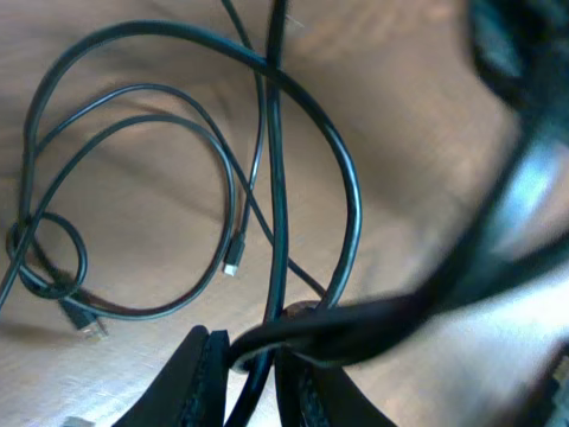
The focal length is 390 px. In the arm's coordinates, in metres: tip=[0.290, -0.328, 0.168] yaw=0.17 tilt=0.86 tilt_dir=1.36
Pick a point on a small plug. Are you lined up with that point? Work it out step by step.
Small plug: at (236, 249)
Spot straight below the gripper: (139, 343)
Gap right in the image ≈ 0.064 m
Gap up in the image ≈ 0.068 m
Image right, in the arm's axes = (cos(yaw), sin(yaw)) = (cos(0.17), sin(0.17)) = (0.986, 0.169)
Image up, in the arm's axes = (-sin(yaw), cos(yaw)) = (-0.169, 0.986)
Move = gap right × image right + gap up × image up = 0.064 × (0.986, 0.169) + 0.068 × (-0.169, 0.986) = (0.052, 0.078) m
Target = tip + move = (0.290, -0.328) + (0.052, 0.078) = (0.342, -0.250) m
Distance to move = √(0.052² + 0.078²) = 0.094 m
Lined up (within 0.02 m)? 0.094 ≥ 0.02, so no
